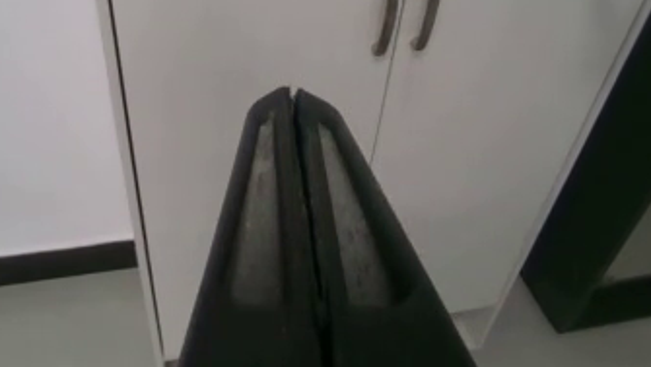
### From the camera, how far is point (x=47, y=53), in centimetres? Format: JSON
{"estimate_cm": 82.2}

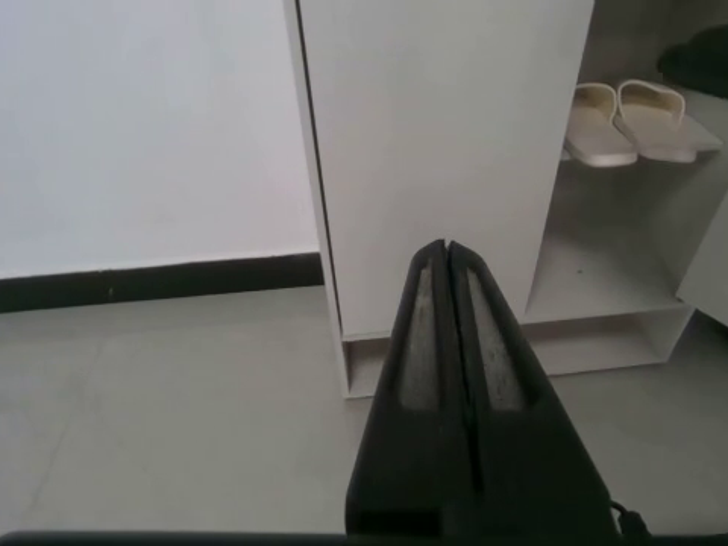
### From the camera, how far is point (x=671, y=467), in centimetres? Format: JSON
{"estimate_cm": 67.6}

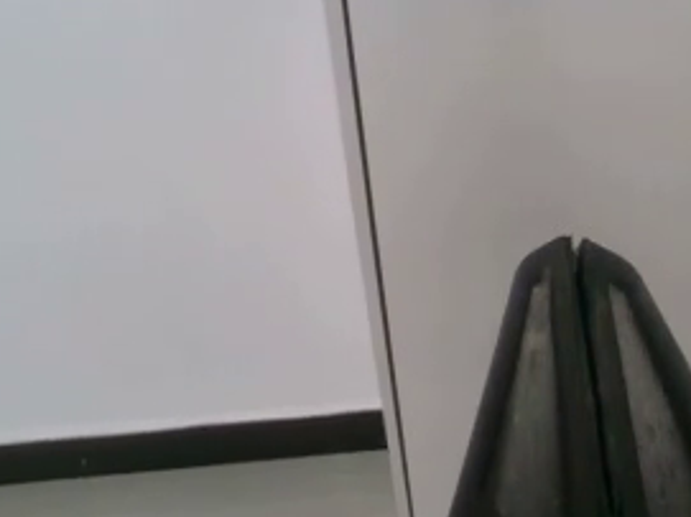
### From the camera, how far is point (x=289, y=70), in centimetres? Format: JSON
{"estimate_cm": 82.1}

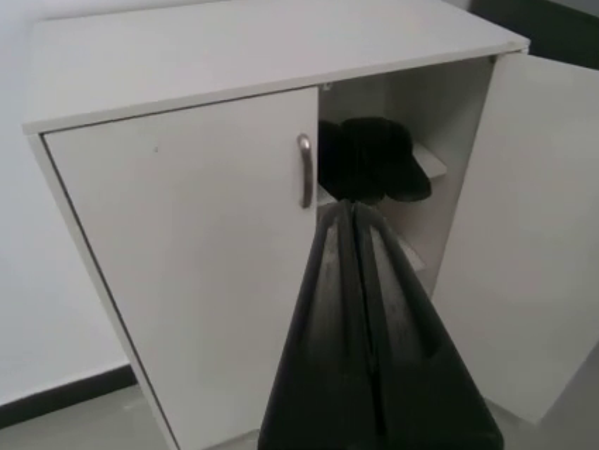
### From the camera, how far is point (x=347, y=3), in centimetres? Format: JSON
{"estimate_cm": 64.3}

